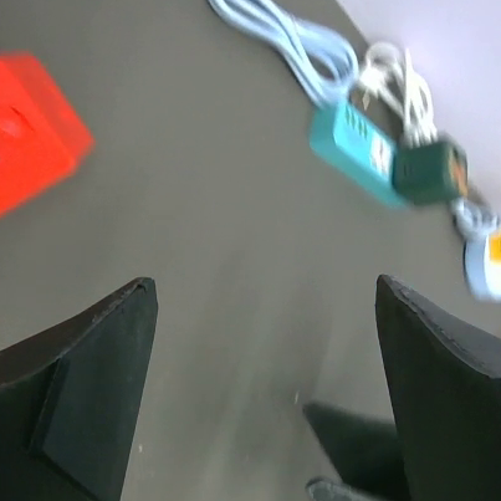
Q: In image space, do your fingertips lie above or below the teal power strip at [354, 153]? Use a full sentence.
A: In the photo, the fingertips are below the teal power strip at [354, 153].
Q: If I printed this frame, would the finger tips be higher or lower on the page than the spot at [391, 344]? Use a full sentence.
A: The finger tips are higher in the frame.
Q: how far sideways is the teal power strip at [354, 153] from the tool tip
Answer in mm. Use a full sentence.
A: Relative to the jaws, the side-to-side position of the teal power strip at [354, 153] is 88 mm right.
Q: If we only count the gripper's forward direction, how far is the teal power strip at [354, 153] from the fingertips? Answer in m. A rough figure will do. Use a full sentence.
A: Only counting the approach direction, the teal power strip at [354, 153] is forward of the fingertip plane by 0.28 m.
